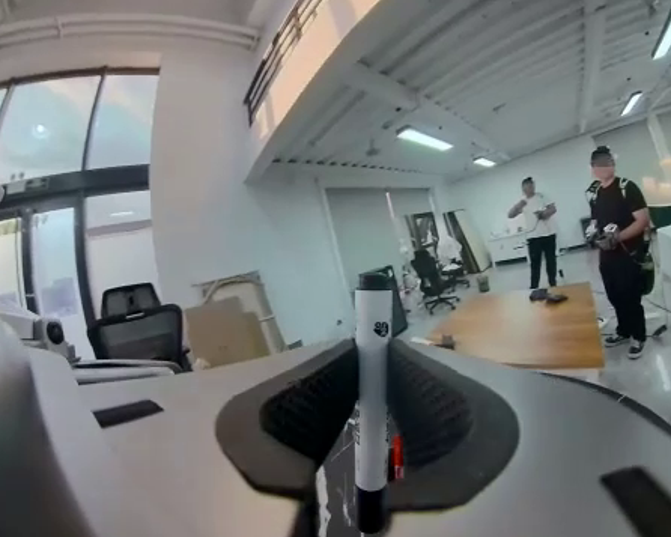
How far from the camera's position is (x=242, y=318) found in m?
2.693

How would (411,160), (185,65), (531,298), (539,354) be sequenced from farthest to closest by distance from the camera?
(411,160) > (185,65) > (531,298) > (539,354)

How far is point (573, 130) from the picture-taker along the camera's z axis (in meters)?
2.891

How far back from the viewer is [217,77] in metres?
2.696

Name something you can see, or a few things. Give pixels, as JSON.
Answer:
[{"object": "red pen", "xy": [397, 456]}, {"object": "white marker", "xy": [370, 399]}]

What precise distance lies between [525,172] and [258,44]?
666.9cm

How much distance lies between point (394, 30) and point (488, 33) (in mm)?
901

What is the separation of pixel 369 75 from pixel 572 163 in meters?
5.616

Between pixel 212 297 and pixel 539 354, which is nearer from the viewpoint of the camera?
pixel 539 354

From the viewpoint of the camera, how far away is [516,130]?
3.109m

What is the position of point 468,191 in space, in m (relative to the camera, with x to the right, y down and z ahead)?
(3.834, -2.134, 5.583)

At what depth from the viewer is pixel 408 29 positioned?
1.077m

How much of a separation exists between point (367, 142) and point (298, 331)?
2.984 metres

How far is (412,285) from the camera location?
464.5 centimetres

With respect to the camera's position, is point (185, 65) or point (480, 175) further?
point (480, 175)

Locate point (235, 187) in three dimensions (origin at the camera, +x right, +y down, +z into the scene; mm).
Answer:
(-1418, -1077, 2947)

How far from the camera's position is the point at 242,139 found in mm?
2988

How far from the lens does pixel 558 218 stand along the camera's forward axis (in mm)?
3916
